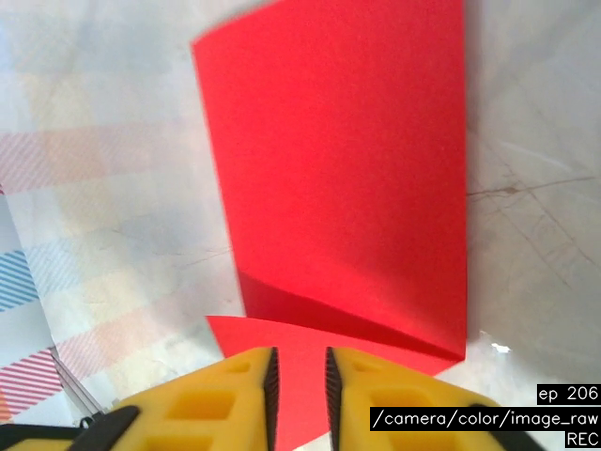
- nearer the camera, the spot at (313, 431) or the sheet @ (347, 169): The sheet @ (347, 169)
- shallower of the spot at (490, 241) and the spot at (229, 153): The spot at (490, 241)
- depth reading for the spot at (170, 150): 17 centimetres
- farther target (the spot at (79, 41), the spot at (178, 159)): The spot at (79, 41)
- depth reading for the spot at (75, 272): 36 centimetres
